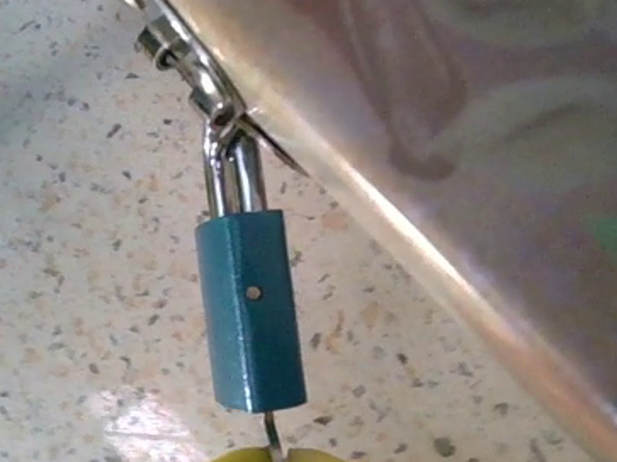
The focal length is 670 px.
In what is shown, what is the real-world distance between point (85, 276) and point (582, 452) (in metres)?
0.110

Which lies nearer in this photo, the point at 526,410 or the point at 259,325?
the point at 259,325

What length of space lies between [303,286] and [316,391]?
21 mm

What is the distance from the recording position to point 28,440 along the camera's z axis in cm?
15.0

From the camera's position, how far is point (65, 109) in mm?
168

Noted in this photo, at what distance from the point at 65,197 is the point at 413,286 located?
0.292ft

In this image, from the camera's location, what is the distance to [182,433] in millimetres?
137

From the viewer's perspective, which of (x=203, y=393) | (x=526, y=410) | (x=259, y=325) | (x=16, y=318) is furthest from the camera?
(x=16, y=318)

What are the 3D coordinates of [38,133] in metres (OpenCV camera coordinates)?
(-0.071, -0.026, 0.170)

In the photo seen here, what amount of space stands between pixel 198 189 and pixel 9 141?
0.201 ft

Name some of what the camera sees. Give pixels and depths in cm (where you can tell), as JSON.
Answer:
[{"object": "thin key blade", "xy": [271, 433]}, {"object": "small blue padlock", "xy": [250, 309], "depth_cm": 8.1}, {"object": "pink tin", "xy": [522, 80]}]

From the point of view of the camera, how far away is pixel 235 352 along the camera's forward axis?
3.18 inches

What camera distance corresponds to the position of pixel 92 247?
15.6 cm

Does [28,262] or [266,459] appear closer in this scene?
[266,459]

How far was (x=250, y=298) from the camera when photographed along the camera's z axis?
0.081 metres

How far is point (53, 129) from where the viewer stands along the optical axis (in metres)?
0.168

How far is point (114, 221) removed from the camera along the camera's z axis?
155 millimetres

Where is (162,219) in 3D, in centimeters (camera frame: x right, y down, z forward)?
(-3.3, -0.3, 15.1)
